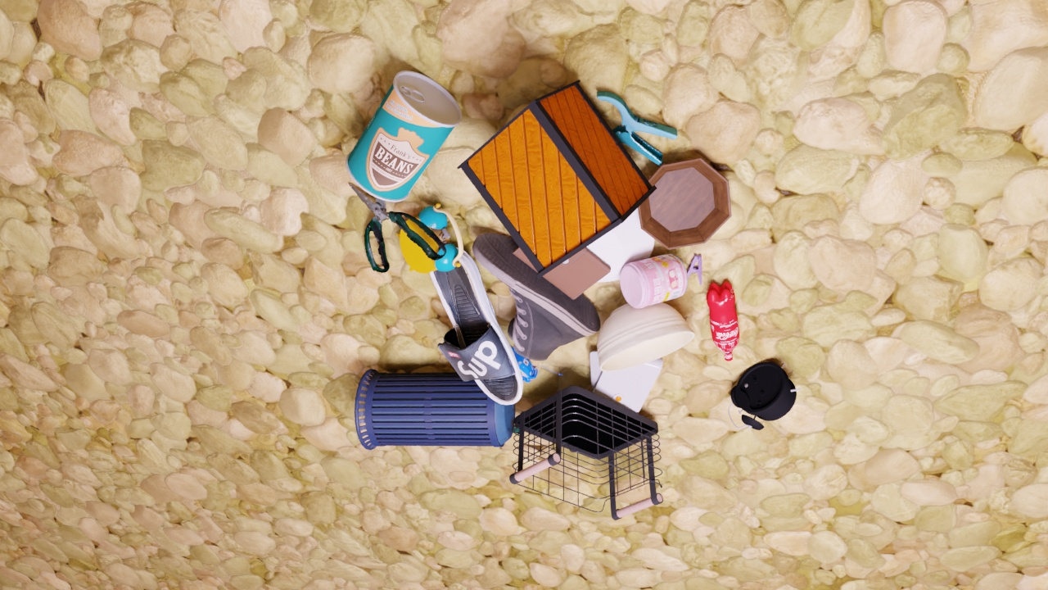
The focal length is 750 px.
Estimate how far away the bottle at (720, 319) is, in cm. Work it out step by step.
Opposite edges: (716, 282), (727, 360)
Actual span ~ 12.1 cm
Apparent span = sqrt((727 - 716)**2 + (360 - 282)**2) = 79 px
Distance = focal length * actual span / apparent span = 750 * 12.1 / 79 = 114.9 cm
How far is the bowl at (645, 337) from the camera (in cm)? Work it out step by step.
Opposite edges: (596, 351), (691, 329)
Actual span ~ 14.7 cm
Apparent span = sqrt((691 - 596)**2 + (351 - 329)**2) = 98 px
Distance = focal length * actual span / apparent span = 750 * 14.7 / 98 = 112.5 cm
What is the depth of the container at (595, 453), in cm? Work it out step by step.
Opposite edges: (517, 452), (659, 452)
Actual span ~ 23.6 cm
Apparent span = 659 - 517 = 142 px
Distance = focal length * actual span / apparent span = 750 * 23.6 / 142 = 124.6 cm
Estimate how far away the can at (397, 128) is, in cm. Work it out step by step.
Opposite edges: (436, 82), (370, 194)
Actual span ~ 17.5 cm
Apparent span = sqrt((436 - 370)**2 + (194 - 82)**2) = 130 px
Distance = focal length * actual span / apparent span = 750 * 17.5 / 130 = 101.0 cm
